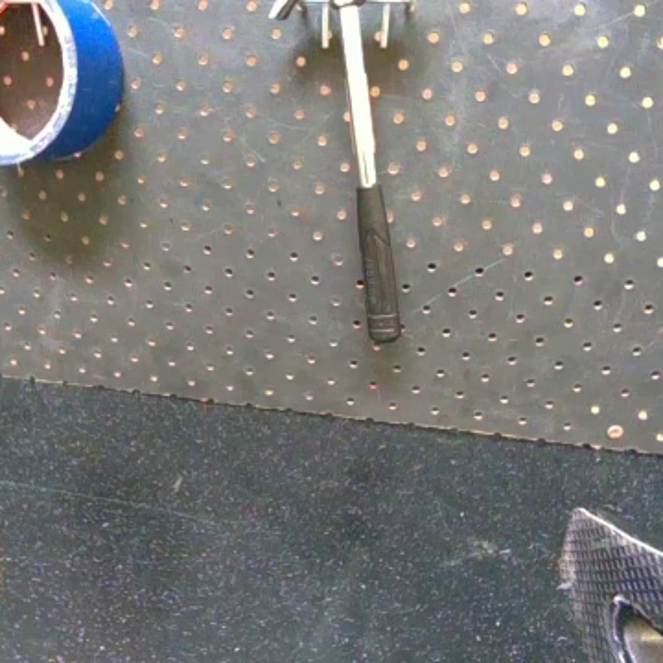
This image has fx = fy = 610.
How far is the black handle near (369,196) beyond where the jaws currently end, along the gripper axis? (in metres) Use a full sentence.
Along where the gripper points, the separation between its tips and the black handle near (369,196) is 0.238 metres.

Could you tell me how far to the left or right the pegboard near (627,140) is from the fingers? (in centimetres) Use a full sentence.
The off-center distance of the pegboard near (627,140) from the gripper centerline is 16.0 centimetres to the right.

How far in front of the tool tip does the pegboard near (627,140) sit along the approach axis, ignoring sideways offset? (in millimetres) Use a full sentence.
Looking down the gripper's axis, the fingertips are behind the pegboard near (627,140) by 226 millimetres.

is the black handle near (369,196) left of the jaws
No.

